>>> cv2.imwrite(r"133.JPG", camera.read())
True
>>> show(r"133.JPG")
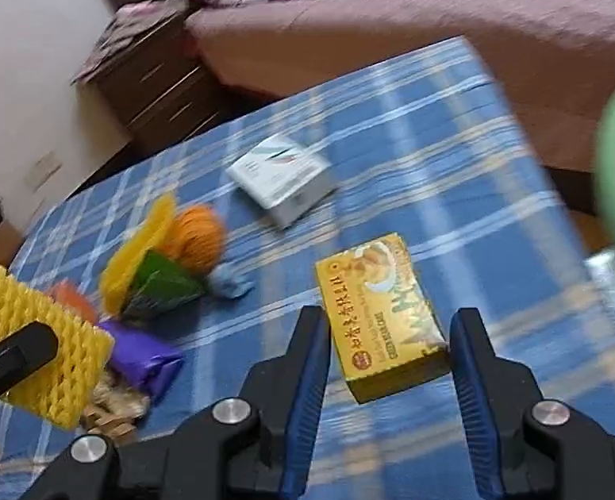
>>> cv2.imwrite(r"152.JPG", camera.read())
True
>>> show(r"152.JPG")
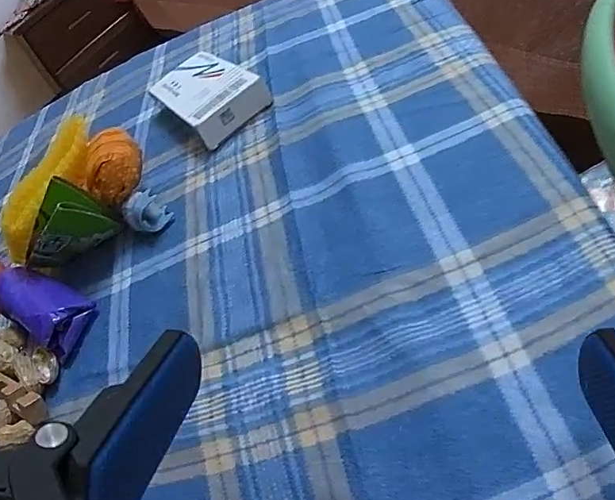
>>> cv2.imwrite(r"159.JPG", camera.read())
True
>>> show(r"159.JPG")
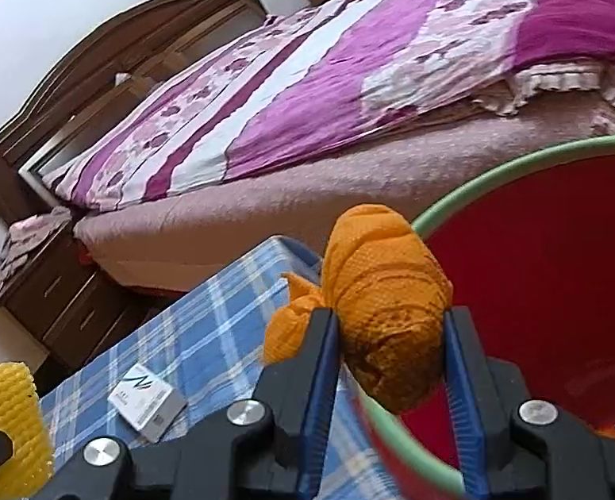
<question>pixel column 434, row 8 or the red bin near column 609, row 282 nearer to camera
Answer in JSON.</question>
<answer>{"estimate": "red bin near column 609, row 282"}</answer>
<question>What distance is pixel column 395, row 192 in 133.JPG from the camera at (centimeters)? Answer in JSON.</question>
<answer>{"estimate_cm": 30.2}</answer>
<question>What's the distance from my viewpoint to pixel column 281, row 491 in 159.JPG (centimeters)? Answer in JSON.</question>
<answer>{"estimate_cm": 7.0}</answer>
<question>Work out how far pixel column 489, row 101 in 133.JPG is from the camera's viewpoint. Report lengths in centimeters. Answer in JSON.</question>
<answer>{"estimate_cm": 32.2}</answer>
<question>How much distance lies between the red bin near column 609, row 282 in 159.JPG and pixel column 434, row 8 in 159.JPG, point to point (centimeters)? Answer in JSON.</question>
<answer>{"estimate_cm": 100.4}</answer>
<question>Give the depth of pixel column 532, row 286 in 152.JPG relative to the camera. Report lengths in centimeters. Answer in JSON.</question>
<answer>{"estimate_cm": 15.4}</answer>
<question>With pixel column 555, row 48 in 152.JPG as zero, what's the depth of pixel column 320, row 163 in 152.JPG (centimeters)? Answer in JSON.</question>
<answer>{"estimate_cm": -34.2}</answer>
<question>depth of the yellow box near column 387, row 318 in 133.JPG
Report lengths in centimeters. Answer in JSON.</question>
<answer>{"estimate_cm": 12.2}</answer>
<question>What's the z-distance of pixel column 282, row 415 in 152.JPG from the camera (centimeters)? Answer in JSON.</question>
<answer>{"estimate_cm": 16.4}</answer>
